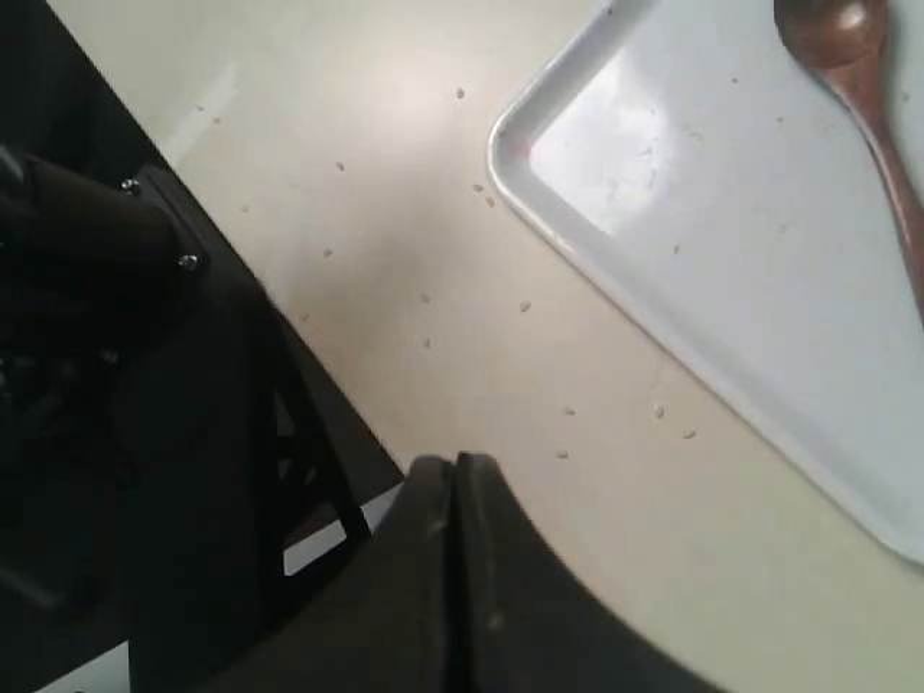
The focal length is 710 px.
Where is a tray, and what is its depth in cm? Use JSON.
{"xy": [674, 155], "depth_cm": 31.4}
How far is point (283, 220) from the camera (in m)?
0.408
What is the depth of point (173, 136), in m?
0.467
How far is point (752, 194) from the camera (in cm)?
29.6
